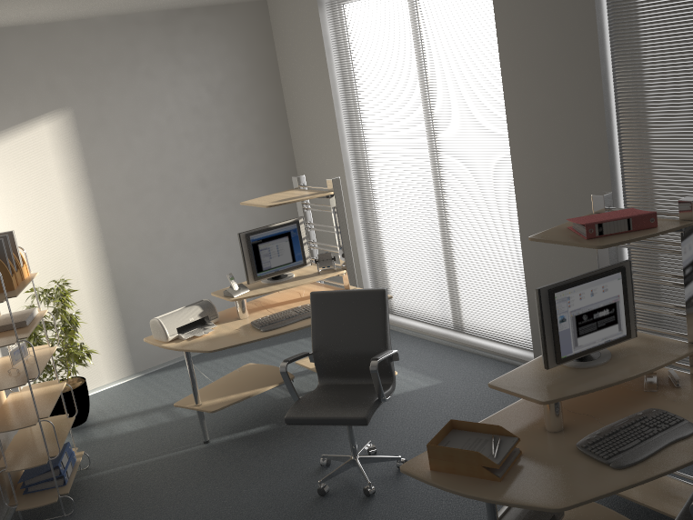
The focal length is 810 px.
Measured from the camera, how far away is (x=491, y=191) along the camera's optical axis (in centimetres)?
579

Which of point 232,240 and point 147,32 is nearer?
point 147,32

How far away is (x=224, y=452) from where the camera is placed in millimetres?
5390

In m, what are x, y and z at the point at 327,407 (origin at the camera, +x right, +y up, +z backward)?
(-0.10, -0.81, -4.48)

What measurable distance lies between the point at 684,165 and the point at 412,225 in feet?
8.39

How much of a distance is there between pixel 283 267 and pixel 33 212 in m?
2.11

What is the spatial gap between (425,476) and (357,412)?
114cm

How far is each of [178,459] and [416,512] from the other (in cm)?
182

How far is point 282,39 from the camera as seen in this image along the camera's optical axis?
288 inches

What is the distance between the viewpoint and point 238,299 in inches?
221

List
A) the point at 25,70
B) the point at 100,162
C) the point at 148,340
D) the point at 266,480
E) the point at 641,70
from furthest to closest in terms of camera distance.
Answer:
the point at 100,162 > the point at 25,70 > the point at 148,340 > the point at 266,480 > the point at 641,70

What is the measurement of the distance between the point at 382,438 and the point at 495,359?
4.36 ft

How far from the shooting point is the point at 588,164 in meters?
4.92

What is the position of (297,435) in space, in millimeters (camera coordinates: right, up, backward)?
(-323, -1172, -5436)

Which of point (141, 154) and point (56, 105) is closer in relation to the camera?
point (56, 105)

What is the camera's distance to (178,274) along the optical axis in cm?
716

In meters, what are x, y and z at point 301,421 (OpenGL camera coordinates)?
(-0.24, -0.88, -4.45)

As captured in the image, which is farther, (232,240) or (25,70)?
(232,240)

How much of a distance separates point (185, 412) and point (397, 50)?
324 cm

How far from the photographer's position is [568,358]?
3.57 m

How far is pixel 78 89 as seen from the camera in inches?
255

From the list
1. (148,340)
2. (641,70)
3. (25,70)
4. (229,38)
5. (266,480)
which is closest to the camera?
(641,70)

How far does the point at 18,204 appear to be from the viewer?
6.32 metres
